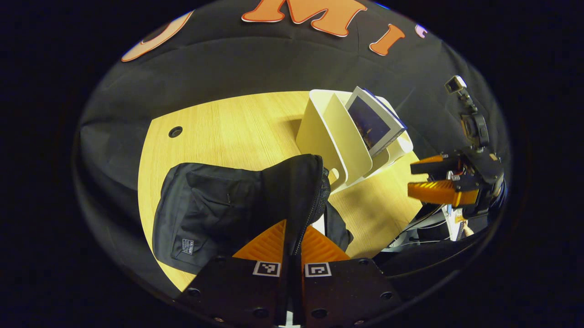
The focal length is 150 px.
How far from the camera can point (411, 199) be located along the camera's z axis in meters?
0.439

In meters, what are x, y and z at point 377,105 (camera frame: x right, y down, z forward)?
(0.189, -0.155, 0.255)

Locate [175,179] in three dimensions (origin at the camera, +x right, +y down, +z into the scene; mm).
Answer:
(-279, 33, 271)

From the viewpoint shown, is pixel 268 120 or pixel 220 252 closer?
pixel 220 252

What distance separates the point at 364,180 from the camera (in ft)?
1.446

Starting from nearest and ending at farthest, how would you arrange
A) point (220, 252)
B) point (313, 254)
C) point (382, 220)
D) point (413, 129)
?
point (313, 254), point (220, 252), point (382, 220), point (413, 129)

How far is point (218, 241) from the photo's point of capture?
248 millimetres

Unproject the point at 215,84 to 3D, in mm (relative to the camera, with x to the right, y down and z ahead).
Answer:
(-279, -344, 403)

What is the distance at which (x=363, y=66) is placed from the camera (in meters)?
0.451

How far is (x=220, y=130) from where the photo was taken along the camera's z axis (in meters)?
0.431

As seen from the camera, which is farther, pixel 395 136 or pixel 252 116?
pixel 252 116

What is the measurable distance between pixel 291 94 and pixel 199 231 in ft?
2.183

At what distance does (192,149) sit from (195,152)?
0.023m

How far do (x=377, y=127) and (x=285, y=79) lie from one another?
44.2 cm

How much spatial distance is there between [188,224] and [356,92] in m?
0.529

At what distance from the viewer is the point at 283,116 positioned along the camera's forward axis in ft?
1.653

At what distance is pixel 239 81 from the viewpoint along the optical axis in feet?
1.440

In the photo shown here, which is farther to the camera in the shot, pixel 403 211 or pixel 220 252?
pixel 403 211

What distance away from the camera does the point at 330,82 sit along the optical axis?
22.51 inches

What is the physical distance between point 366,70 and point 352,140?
0.511m

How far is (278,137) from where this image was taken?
45.4 centimetres

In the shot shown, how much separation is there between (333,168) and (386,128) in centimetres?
15.6

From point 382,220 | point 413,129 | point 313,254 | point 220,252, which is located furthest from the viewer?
point 413,129
